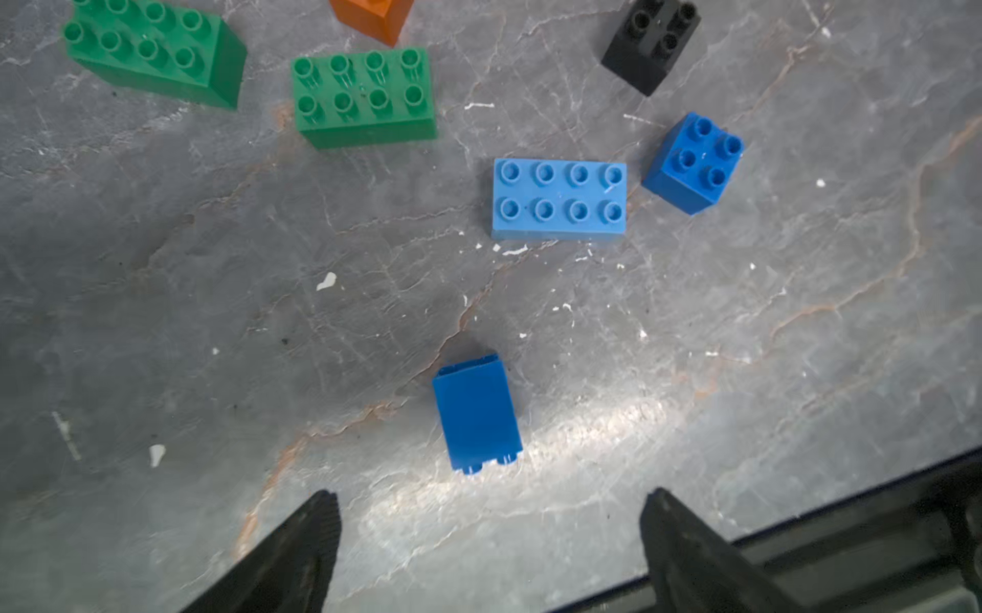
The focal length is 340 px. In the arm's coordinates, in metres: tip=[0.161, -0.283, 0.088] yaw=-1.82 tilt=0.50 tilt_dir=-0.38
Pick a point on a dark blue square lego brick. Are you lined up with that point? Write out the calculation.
Dark blue square lego brick: at (475, 407)
Going straight down, the gripper lands at: (478, 438)
Gap right in the picture ~ -0.001 m
Gap up in the picture ~ 0.012 m
Picture right, in the arm's axes = (cos(yaw), sin(yaw)) = (cos(-1.82), sin(-1.82)) = (-0.247, -0.969)
Picture up, in the arm's axes = (-sin(yaw), cos(yaw)) = (0.969, -0.247)
Move = gap right * picture right + gap up * picture up = -0.001 * (-0.247, -0.969) + 0.012 * (0.969, -0.247) = (0.012, -0.002) m
Target = tip + move = (0.161, -0.283) + (0.012, -0.002) = (0.173, -0.285) m
Distance to move = sqrt(0.012**2 + (-0.002)**2) = 0.012 m
Lined up (within 0.02 m)? 0.012 < 0.02, so yes
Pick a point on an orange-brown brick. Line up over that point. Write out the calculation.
Orange-brown brick: at (373, 20)
Going straight down, the gripper lands at: (478, 438)
Gap right in the picture ~ -0.049 m
Gap up in the picture ~ 0.183 m
Picture right, in the arm's axes = (cos(yaw), sin(yaw)) = (cos(-1.82), sin(-1.82)) = (-0.247, -0.969)
Picture up, in the arm's axes = (-sin(yaw), cos(yaw)) = (0.969, -0.247)
Move = gap right * picture right + gap up * picture up = -0.049 * (-0.247, -0.969) + 0.183 * (0.969, -0.247) = (0.189, 0.002) m
Target = tip + move = (0.161, -0.283) + (0.189, 0.002) = (0.350, -0.281) m
Distance to move = sqrt(0.189**2 + 0.002**2) = 0.189 m
Lined up to begin with (within 0.02 m)? 0.189 >= 0.02, so no
